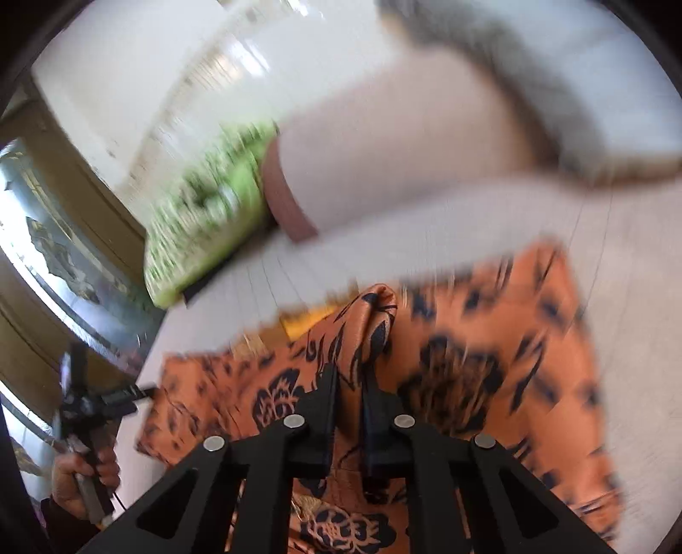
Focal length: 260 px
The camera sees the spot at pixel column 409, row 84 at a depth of twenty-seven centimetres.
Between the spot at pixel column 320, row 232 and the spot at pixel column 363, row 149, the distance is sixteen centimetres.
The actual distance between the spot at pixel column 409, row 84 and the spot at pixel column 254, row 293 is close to forty-one centimetres.
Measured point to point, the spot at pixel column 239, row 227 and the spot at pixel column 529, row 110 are fifty centimetres apart.
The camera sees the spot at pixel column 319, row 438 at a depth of seven centimetres.
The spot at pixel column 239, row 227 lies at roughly forty-four centimetres from the camera.
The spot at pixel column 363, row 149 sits thirty-four centimetres from the camera.
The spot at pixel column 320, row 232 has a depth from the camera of forty-four centimetres.
